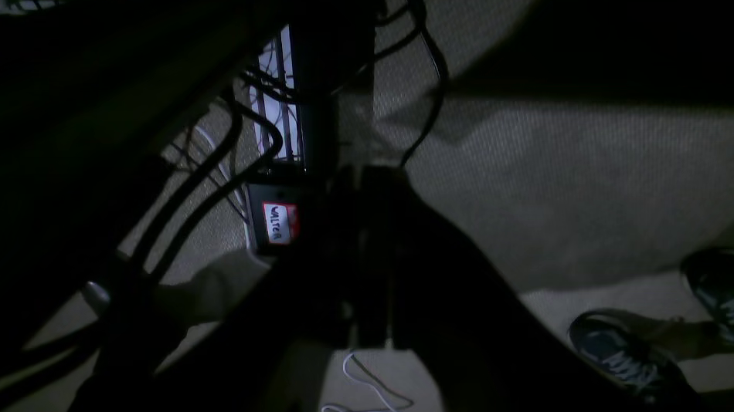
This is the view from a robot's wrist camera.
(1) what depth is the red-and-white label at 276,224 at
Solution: 62 centimetres
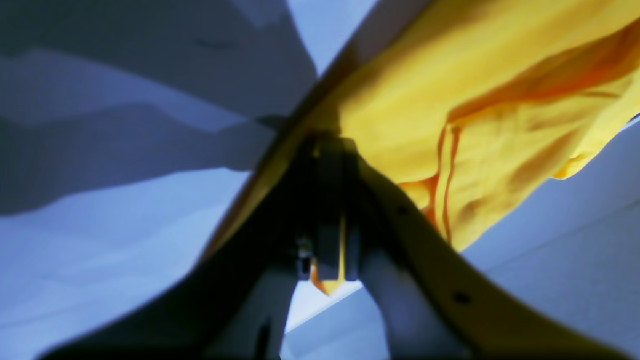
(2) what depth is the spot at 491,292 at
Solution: 6 centimetres
